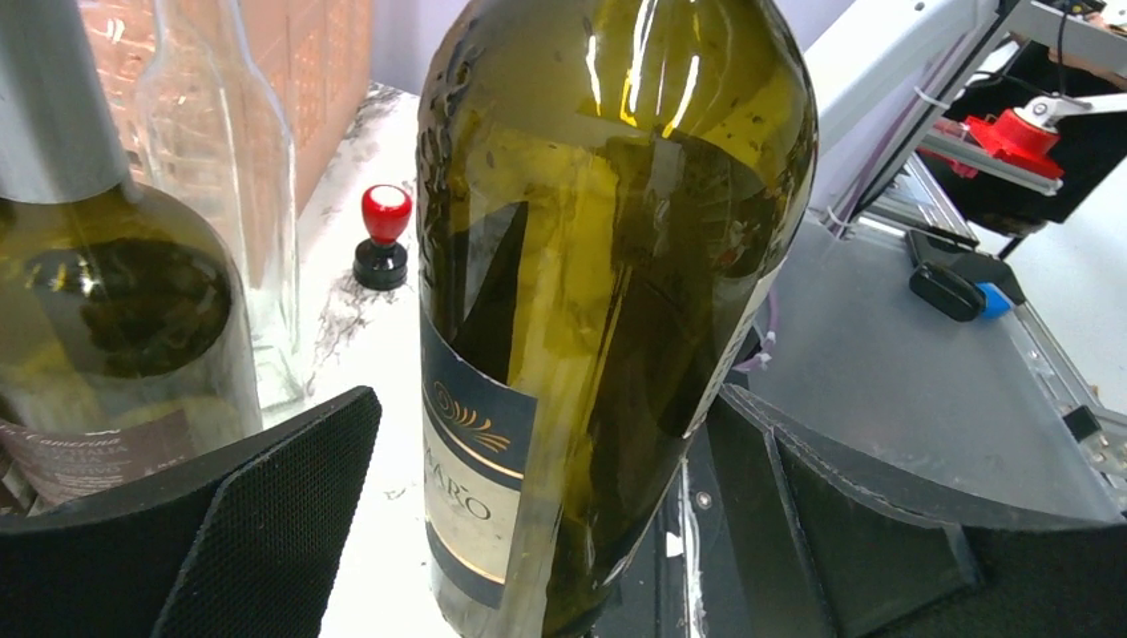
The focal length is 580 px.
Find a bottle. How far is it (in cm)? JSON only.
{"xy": [619, 113], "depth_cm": 7.8}
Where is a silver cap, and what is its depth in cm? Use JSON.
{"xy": [64, 165], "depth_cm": 13.2}
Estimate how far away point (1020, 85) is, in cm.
111.6
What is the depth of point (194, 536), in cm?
7.6
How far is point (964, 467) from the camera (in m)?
0.51
